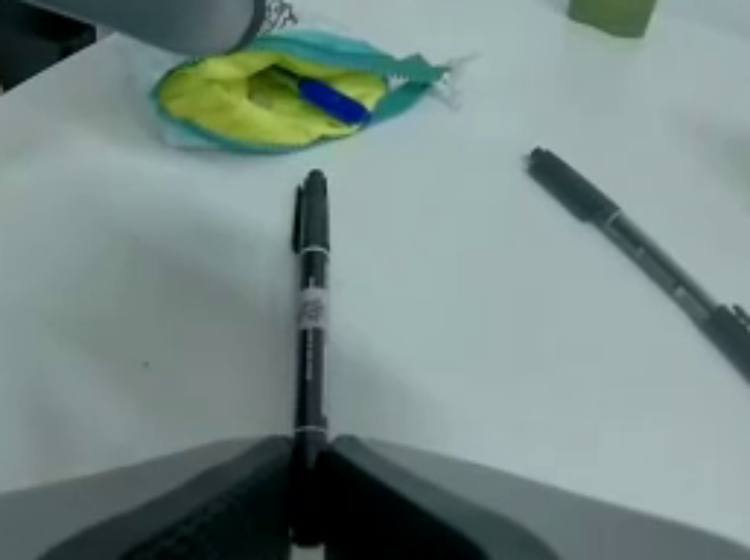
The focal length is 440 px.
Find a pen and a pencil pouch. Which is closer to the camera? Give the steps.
Pen: at (728, 328), depth ≈ 12.4 cm
Pencil pouch: at (302, 91), depth ≈ 22.0 cm
Depths: 12.4 < 22.0
Answer: pen
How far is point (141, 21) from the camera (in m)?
0.108
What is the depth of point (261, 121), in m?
0.210
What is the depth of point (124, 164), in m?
0.220
